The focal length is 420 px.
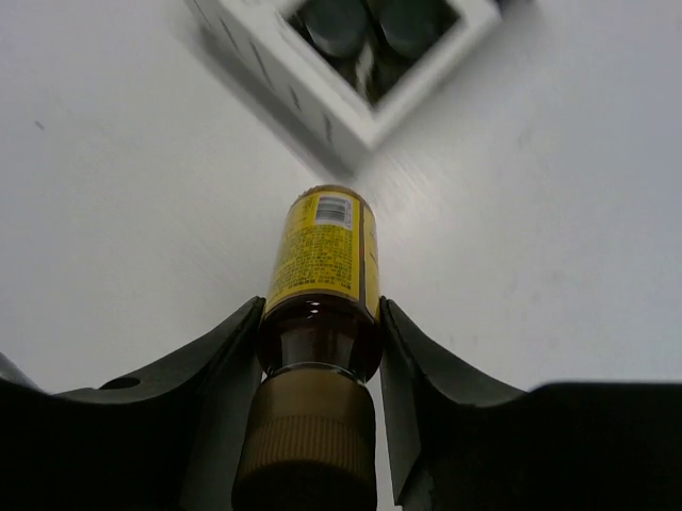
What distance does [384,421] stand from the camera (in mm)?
375

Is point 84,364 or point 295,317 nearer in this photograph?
point 295,317

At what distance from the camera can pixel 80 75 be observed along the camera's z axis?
1.162 feet

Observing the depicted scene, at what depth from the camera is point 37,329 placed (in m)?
0.372

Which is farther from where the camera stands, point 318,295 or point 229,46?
point 229,46

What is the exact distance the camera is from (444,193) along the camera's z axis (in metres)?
0.363

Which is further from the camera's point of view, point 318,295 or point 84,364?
point 84,364

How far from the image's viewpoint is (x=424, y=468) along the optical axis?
73mm

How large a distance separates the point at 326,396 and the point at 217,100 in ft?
1.081

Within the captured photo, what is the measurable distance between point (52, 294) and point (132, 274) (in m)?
0.076

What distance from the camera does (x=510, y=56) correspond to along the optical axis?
1.162ft

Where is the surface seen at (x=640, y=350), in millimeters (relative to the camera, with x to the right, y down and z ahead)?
(273, 81, 376)

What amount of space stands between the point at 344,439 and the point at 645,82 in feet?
1.388

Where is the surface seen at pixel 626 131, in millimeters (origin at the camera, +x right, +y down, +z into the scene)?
(249, -114, 360)

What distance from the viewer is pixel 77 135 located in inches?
14.10

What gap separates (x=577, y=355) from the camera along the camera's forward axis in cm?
37.6

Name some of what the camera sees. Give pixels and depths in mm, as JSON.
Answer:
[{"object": "yellow-labelled bottle", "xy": [320, 250], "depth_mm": 147}]

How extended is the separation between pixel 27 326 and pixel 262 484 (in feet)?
1.300
